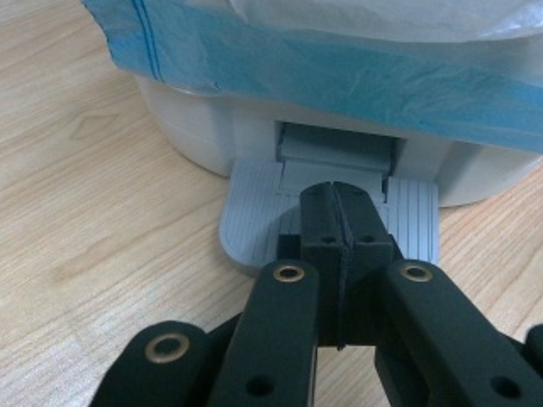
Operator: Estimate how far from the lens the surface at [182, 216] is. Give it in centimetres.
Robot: 13.4cm
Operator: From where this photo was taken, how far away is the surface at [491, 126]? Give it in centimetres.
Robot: 8.4cm
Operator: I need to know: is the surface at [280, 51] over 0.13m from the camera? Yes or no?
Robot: no
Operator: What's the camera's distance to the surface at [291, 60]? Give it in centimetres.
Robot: 8.1cm
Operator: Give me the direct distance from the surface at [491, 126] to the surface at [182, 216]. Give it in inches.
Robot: 3.9in
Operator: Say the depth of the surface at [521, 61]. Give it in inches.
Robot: 2.7in
